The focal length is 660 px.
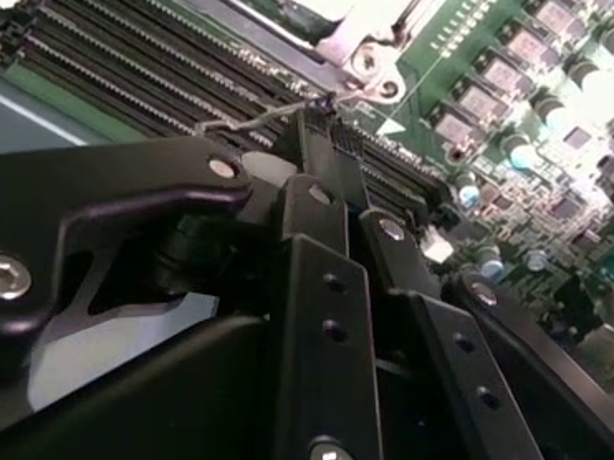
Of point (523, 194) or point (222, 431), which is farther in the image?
point (523, 194)

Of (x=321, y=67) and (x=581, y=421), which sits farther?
(x=321, y=67)

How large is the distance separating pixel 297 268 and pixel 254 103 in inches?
4.41

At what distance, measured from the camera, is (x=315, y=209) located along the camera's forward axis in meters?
0.118

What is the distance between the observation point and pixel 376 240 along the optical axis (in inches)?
4.82

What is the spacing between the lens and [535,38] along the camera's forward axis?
181 mm

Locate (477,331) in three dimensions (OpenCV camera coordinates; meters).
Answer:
(0.026, 0.015, 0.103)

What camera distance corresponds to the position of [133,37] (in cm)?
18.2

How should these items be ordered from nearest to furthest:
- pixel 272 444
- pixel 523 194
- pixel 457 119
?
pixel 272 444 < pixel 457 119 < pixel 523 194

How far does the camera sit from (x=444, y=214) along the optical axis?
0.206 metres

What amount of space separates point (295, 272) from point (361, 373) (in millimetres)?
18

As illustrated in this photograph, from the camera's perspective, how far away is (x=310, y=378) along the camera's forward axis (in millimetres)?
76

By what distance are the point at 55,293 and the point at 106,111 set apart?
0.134 metres

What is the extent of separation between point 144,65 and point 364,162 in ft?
0.245

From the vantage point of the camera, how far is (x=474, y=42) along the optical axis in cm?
18.8

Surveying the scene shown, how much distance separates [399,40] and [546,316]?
12.3 centimetres

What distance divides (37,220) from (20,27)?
4.46 inches

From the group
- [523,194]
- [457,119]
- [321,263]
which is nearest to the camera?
[321,263]

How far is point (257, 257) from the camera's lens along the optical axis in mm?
113

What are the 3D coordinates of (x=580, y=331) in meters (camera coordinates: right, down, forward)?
(0.091, 0.034, 0.226)

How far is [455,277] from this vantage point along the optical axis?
127 millimetres

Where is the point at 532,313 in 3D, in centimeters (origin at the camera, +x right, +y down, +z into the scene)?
(8.2, 3.0, 24.8)
